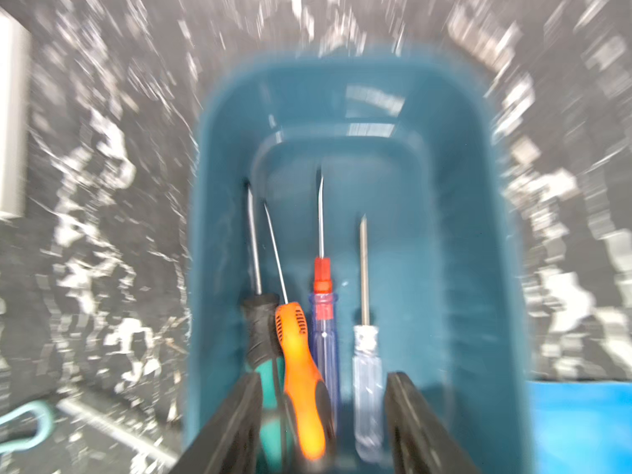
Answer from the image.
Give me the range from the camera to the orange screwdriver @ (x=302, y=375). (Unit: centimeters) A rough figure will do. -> 17 cm
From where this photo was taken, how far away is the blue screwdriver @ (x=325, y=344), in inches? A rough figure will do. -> 7 in
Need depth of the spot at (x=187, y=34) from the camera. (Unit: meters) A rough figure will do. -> 0.23 m
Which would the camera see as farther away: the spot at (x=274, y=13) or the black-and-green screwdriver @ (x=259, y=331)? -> the spot at (x=274, y=13)
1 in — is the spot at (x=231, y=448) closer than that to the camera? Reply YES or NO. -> NO
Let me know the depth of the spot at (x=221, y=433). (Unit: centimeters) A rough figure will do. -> 7 cm
